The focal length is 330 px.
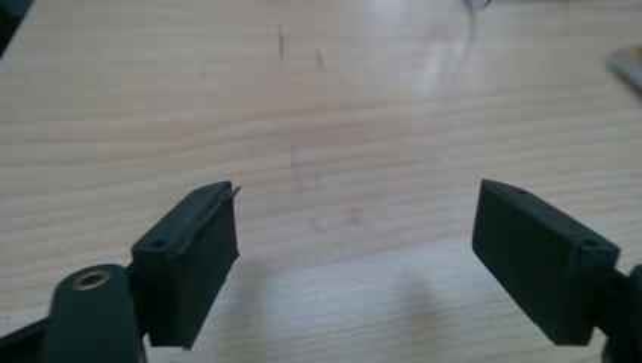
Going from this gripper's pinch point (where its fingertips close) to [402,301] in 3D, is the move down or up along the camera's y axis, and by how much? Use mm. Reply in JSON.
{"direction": "down", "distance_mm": 38}

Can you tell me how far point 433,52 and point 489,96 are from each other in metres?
0.043

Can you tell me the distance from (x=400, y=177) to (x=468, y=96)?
70mm

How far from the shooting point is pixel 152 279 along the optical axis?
62 millimetres

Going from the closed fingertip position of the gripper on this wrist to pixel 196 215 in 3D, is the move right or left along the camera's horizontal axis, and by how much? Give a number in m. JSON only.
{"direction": "left", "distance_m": 0.038}

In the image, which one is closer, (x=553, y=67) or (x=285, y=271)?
(x=285, y=271)

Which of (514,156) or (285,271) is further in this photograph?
(514,156)

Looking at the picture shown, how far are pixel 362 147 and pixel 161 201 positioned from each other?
9.2 centimetres

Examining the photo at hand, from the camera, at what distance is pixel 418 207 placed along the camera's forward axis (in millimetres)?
141

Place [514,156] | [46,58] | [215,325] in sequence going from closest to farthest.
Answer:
[215,325] < [514,156] < [46,58]

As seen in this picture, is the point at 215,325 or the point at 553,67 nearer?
the point at 215,325

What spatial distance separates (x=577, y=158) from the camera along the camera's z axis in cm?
15.9

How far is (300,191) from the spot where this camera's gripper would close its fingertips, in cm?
3.6

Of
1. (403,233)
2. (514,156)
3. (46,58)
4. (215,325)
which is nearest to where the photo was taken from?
(215,325)

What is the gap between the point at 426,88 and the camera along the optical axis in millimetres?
180

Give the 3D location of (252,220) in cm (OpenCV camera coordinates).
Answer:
(-2.8, 1.6, 13.4)

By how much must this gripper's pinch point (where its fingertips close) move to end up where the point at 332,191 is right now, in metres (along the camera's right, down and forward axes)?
(-0.005, -0.002, 0.031)

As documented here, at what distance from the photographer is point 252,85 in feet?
0.573

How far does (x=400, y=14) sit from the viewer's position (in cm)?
21.7

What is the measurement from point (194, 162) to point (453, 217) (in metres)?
0.116

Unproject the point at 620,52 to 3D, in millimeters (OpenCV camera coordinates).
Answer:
(179, -77, 195)

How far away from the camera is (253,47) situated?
0.627 ft

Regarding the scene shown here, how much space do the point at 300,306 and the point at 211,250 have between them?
0.053 m

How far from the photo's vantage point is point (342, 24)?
8.17 inches

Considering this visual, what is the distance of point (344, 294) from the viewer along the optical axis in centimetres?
12.0

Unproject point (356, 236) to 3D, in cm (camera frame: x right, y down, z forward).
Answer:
(1.5, 2.3, 13.3)

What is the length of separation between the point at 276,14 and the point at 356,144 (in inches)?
4.49
